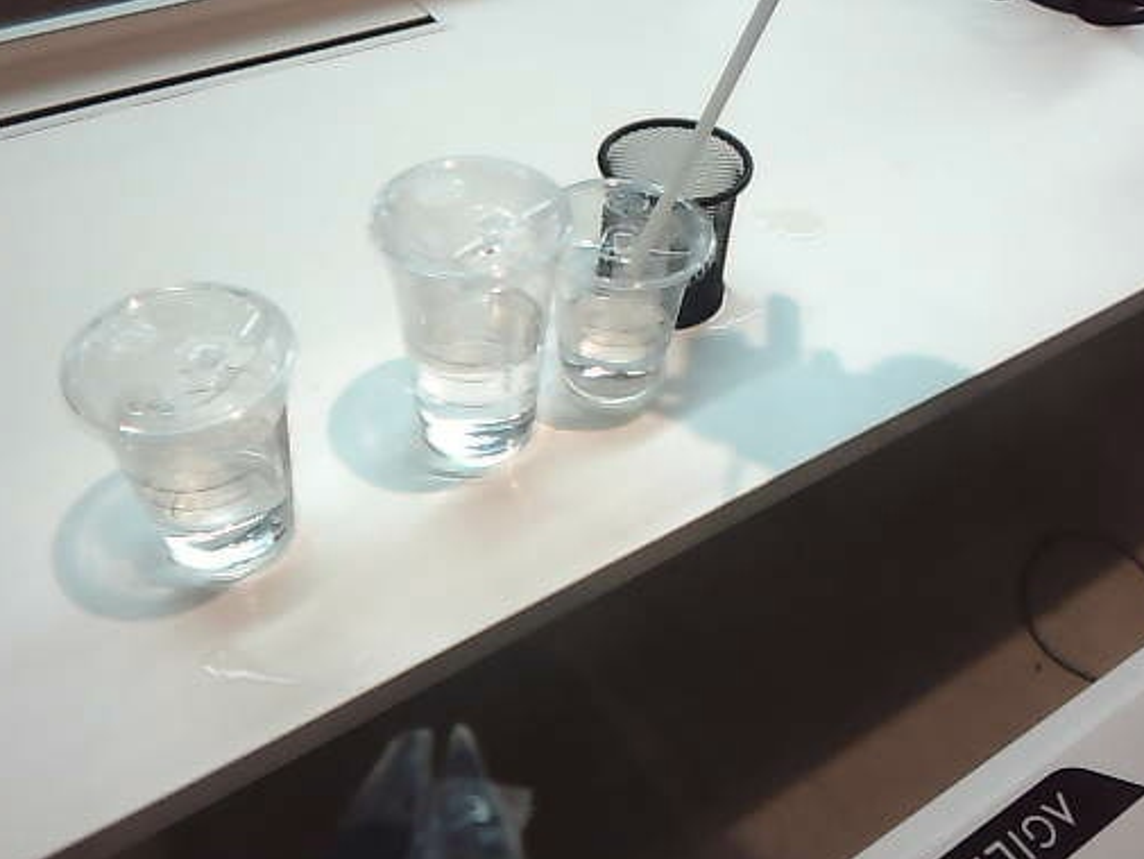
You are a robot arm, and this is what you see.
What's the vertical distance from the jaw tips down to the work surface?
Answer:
34.1 centimeters
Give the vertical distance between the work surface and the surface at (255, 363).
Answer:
12.2 centimeters
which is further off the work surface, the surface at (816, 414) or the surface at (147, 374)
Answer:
the surface at (147, 374)
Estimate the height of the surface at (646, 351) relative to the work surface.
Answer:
5.2 centimeters
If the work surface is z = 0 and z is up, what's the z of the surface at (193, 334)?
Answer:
12.3 centimeters
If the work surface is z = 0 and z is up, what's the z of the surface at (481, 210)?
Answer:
14.6 centimeters
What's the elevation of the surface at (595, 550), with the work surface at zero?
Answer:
0.0 centimeters
